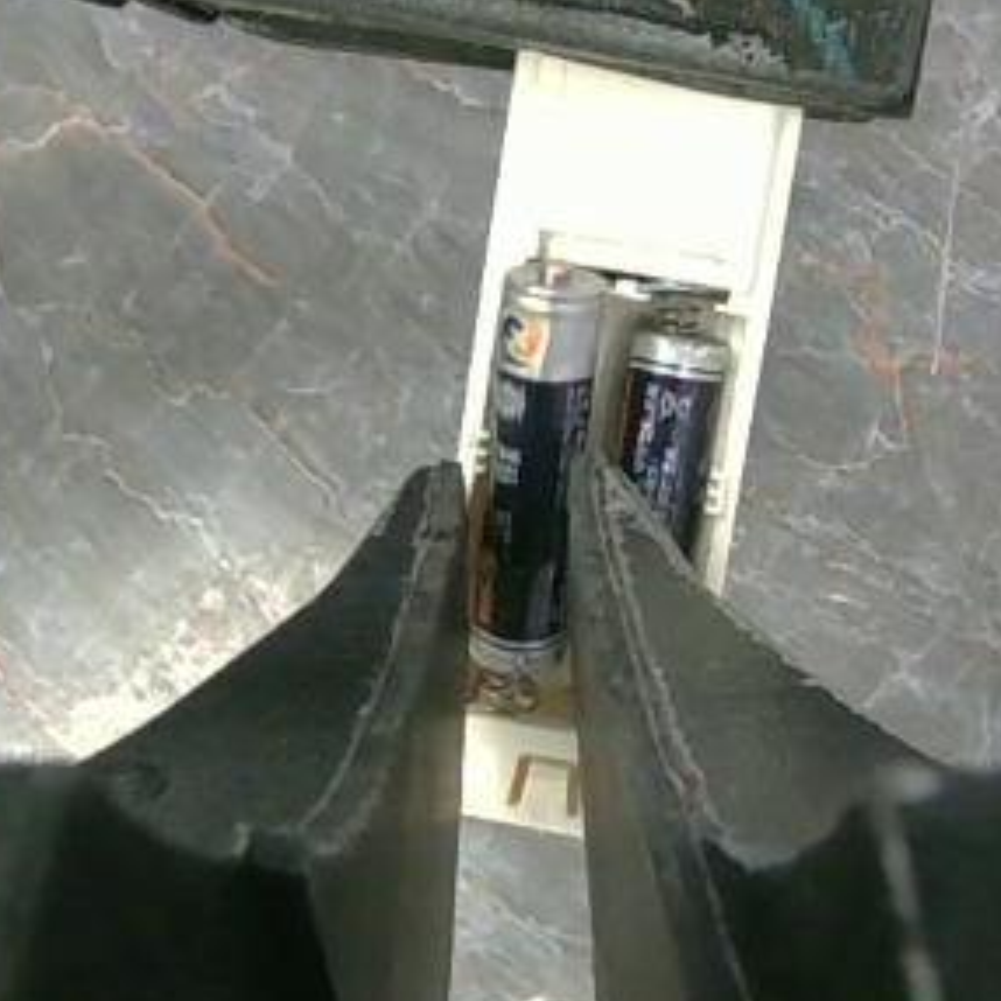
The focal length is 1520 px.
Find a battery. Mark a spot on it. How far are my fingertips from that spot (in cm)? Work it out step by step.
Where the fingertips would meet: at (517, 497), depth ≈ 14.9 cm
Battery: at (554, 292), depth ≈ 14.9 cm
Ahead = object depth − fingertip depth = 14.9 − 14.9 = 0.0 cm
Right of the fingertips ≈ 0.4 cm
Down from the fingertips ≈ -2.0 cm
Total distance = √(ahead² + right² + down²) = √(0.0² + 0.4² + (-2.0)²) = 2.0 cm
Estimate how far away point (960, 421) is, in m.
0.401
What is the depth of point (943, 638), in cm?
38.4
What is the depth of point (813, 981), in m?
0.044
